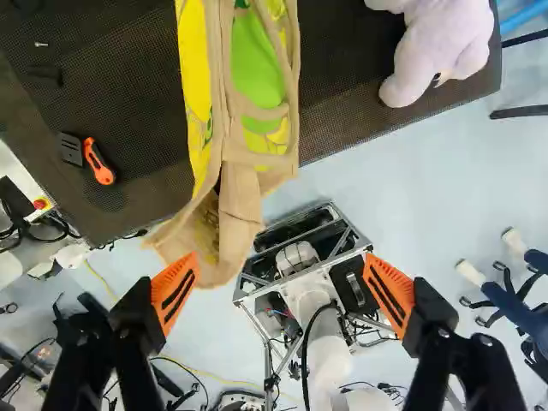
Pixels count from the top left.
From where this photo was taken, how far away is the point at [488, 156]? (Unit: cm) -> It's 116.8 centimetres away.
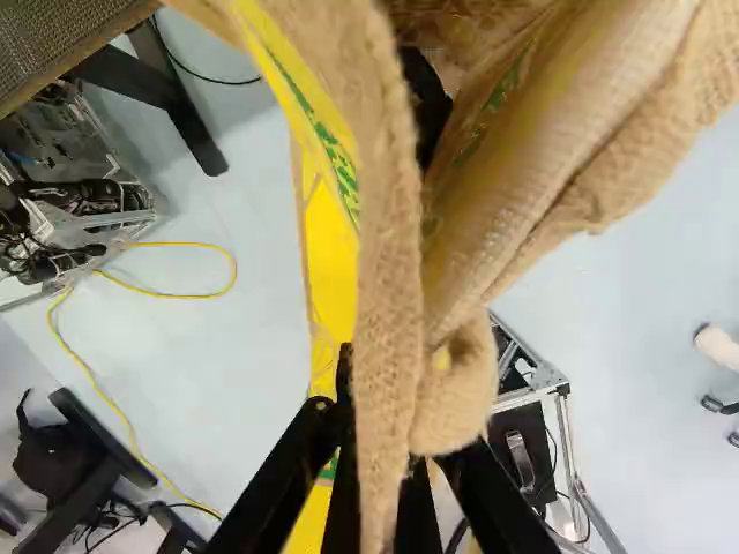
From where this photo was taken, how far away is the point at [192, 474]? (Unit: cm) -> It's 127.2 centimetres away.
